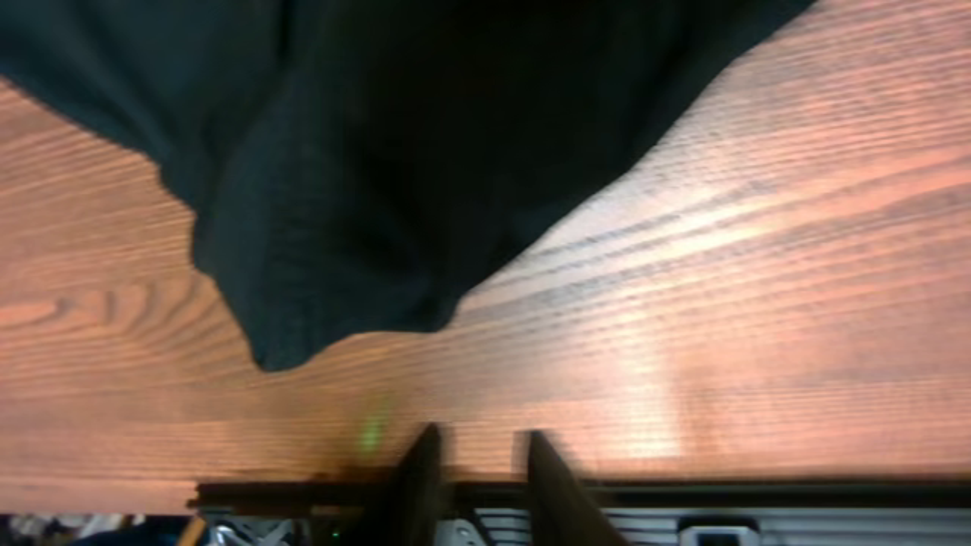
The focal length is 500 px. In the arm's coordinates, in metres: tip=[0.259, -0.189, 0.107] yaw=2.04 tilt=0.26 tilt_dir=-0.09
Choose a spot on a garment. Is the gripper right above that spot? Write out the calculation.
Garment: pixel (380, 135)
Where the gripper would land: (528, 177)
Error right in the picture ~ -0.054 m
Error up in the picture ~ 0.014 m
Picture right, in the arm's axes = (cos(yaw), sin(yaw)) = (cos(2.04), sin(2.04)) = (-0.452, 0.892)
Picture up, in the arm's axes = (-sin(yaw), cos(yaw)) = (-0.892, -0.452)
Move = error right * picture right + error up * picture up = -0.054 * (-0.452, 0.892) + 0.014 * (-0.892, -0.452) = (0.012, -0.054) m
Goal = tip + move = (0.259, -0.189) + (0.012, -0.054) = (0.271, -0.243) m
Length of the move = sqrt(0.012**2 + (-0.054)**2) = 0.055 m
Lined up (within 0.02 m)? 0.055 >= 0.02, so no
